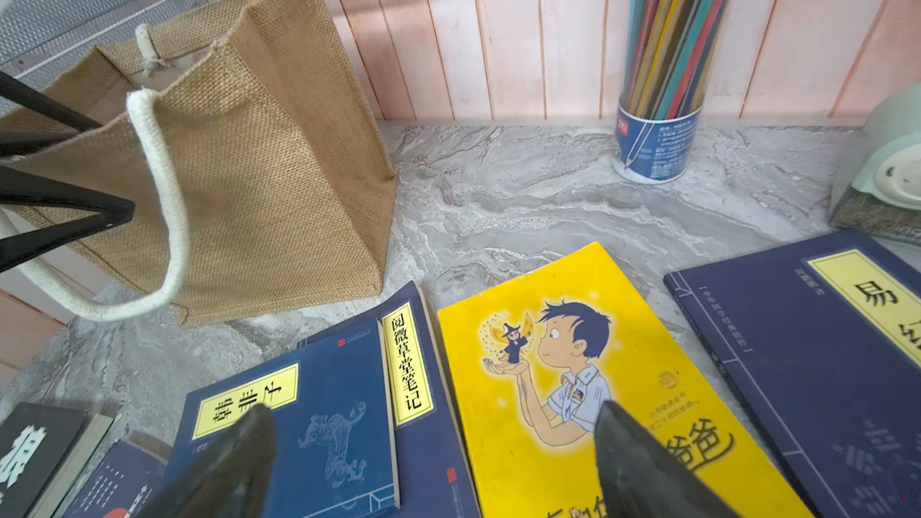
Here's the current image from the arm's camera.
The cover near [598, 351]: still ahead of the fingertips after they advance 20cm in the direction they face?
No.
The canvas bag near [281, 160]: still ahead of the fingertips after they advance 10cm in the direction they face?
Yes.
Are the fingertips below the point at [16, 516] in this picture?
No.
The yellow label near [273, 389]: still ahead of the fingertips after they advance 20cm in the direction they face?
No.
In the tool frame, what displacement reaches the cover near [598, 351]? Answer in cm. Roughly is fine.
In the gripper's own frame, the offset from the fingertips to the cover near [598, 351] is 11cm right, 10cm down and 12cm forward.
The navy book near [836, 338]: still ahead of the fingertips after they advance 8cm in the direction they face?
Yes.
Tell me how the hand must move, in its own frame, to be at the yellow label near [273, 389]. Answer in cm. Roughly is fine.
The hand-frame displacement from the fingertips to the yellow label near [273, 389] is 14cm left, 17cm down and 15cm forward.
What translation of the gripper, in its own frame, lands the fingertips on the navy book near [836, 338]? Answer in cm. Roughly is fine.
Using the gripper's own axes, the move from the fingertips to the navy book near [836, 338] is 25cm right, 7cm down and 11cm forward.
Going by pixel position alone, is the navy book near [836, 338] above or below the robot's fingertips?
The navy book near [836, 338] appears above the robot's fingertips in the image.
